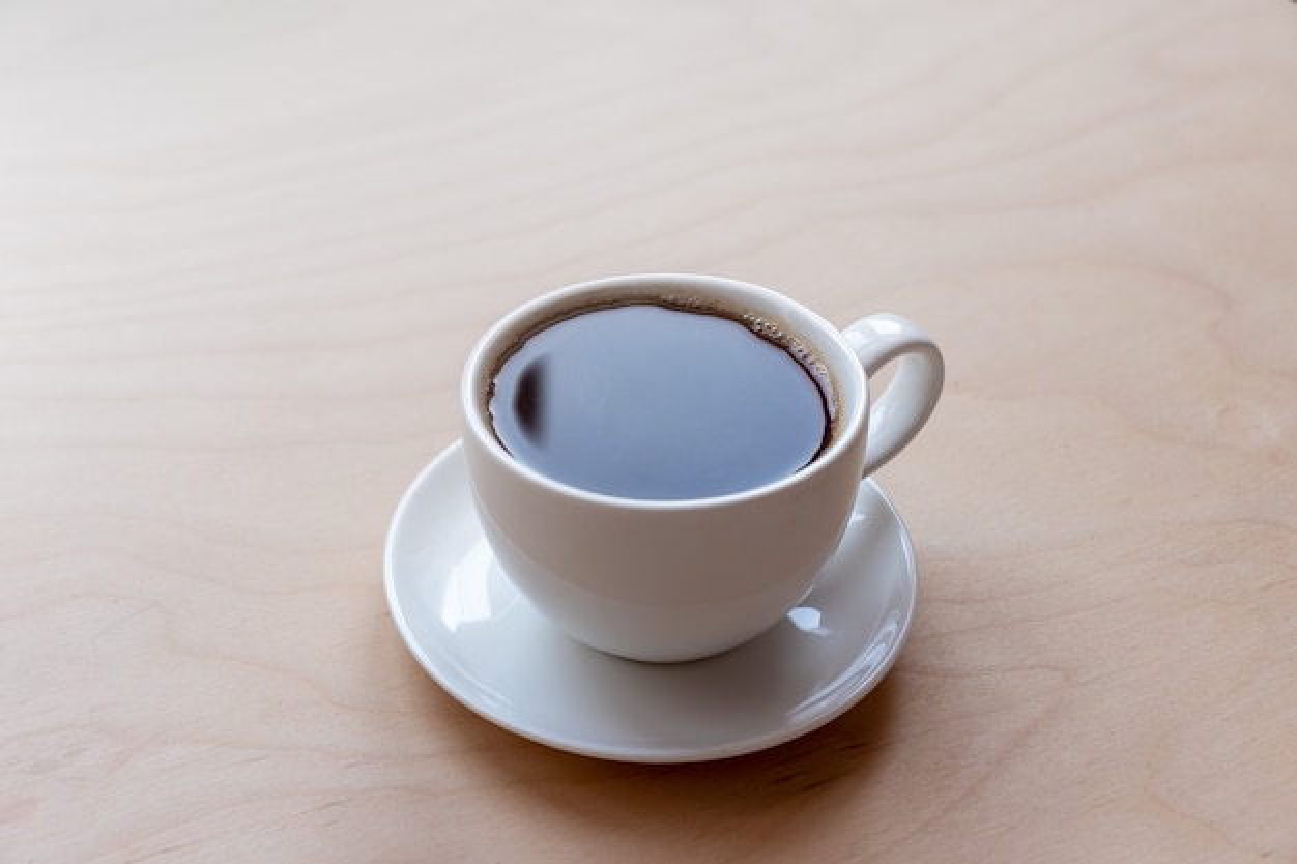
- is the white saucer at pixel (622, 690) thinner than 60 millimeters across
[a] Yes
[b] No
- b
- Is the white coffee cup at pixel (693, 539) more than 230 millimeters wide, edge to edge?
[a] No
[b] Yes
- a
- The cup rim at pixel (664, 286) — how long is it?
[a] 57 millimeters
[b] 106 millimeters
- b
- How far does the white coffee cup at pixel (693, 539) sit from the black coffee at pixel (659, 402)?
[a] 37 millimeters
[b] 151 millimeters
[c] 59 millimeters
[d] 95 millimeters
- c
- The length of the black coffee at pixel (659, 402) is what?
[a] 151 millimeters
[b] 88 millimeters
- b
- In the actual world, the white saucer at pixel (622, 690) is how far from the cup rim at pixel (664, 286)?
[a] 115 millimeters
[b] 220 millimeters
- a
